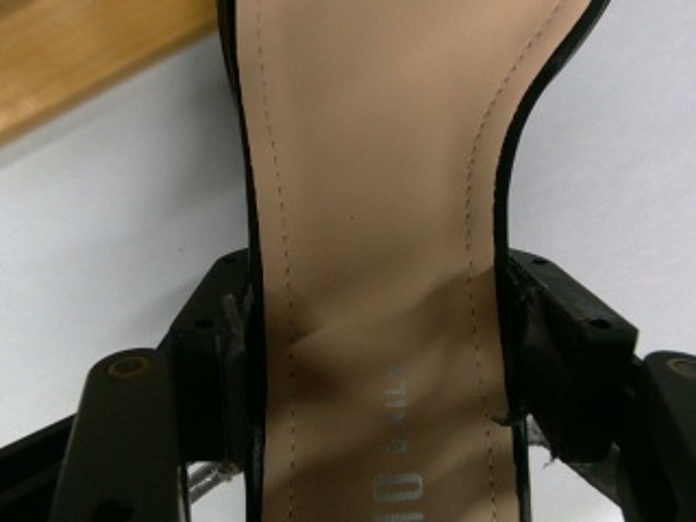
If I drew a straight line from the rack at [1, 88] to the point at [283, 225], how long would it be in m? Answer in JSON.
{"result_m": 0.078}
Compare the point at [346, 105] with the rack at [1, 88]: which one is closer to the camera? Answer in JSON.
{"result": "point at [346, 105]"}
Quick one: depth of the point at [283, 225] in m? Answer in JSON.
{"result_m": 0.083}
What's the depth to the point at [533, 329] in m? Answer in JSON.
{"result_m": 0.080}
how about the point at [479, 423], is it farther than 0.05 m from the camera
Answer in JSON.
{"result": true}
Estimate the distance from the camera to the point at [520, 81]. Use m. Answer in JSON.
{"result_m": 0.081}
